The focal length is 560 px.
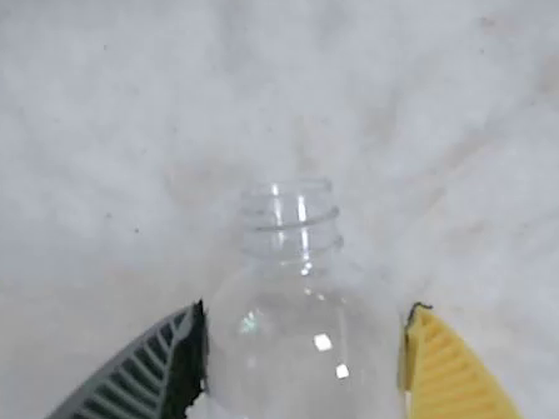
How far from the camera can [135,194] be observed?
134 mm

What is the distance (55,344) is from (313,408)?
67 mm

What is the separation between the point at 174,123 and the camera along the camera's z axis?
0.13m

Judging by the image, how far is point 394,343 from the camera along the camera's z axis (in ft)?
0.43

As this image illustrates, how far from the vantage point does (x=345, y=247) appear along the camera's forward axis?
0.438 feet

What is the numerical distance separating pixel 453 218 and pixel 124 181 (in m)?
0.08

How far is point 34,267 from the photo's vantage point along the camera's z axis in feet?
0.46

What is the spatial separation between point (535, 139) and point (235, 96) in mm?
67

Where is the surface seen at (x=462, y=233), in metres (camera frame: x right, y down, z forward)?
(0.042, 0.006, 0.132)

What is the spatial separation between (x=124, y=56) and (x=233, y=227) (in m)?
0.05

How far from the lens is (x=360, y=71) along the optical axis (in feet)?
0.42

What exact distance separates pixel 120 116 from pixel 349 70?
53 mm

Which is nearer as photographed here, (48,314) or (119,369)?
(119,369)

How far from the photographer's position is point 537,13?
0.12 m

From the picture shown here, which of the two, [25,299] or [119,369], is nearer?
[119,369]

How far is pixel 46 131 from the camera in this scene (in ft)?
0.44

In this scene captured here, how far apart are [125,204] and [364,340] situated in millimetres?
65

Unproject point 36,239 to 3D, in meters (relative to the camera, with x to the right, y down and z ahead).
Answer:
(-0.060, 0.007, 0.138)

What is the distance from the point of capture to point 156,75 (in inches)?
5.12

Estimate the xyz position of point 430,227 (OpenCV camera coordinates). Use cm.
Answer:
(3.5, 0.4, 13.2)
